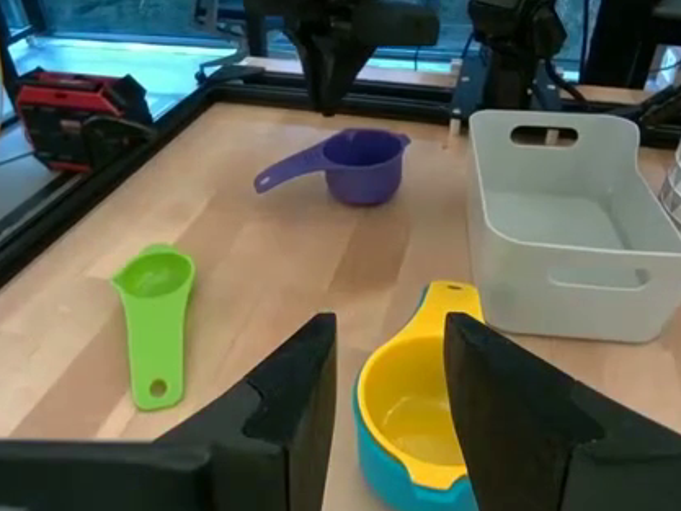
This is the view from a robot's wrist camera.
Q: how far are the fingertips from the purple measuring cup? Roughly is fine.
405 mm in a straight line.

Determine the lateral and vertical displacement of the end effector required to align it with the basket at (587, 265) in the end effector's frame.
Move the gripper 135 mm right and 64 mm down.

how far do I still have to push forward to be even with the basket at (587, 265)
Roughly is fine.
190 mm.

